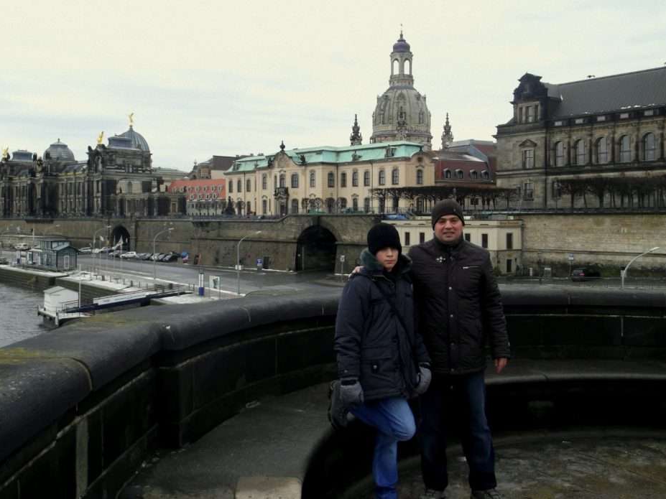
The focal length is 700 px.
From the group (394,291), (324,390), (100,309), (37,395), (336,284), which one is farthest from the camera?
(336,284)

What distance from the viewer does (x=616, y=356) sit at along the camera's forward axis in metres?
6.32

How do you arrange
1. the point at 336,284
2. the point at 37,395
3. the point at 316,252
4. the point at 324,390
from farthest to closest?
the point at 316,252 > the point at 336,284 > the point at 324,390 > the point at 37,395

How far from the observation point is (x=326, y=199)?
78332 millimetres

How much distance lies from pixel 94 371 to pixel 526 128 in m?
62.3

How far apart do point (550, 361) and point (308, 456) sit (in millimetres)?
3080

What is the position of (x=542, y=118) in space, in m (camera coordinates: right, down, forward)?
(18.28, -11.46, 60.80)

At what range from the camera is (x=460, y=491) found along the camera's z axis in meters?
4.50

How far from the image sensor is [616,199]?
5629 cm

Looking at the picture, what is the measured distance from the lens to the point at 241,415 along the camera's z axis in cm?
496

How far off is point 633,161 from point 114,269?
5023cm

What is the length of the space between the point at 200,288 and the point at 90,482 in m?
44.4

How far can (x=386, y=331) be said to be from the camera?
3967 mm

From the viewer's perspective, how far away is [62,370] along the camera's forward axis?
311 centimetres

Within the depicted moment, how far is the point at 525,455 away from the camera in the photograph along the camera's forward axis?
5.14 metres

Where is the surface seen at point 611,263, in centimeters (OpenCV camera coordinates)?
(1900, 93, 4760)

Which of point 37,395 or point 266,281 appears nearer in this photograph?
point 37,395

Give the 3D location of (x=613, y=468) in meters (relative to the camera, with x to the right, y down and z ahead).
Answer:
(1.94, 1.52, 4.82)

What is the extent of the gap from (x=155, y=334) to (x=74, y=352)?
2.61 feet

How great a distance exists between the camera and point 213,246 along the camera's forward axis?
251ft

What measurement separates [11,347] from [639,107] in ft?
193

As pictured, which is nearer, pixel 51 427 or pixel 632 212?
pixel 51 427

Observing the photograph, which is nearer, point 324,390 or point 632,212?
point 324,390
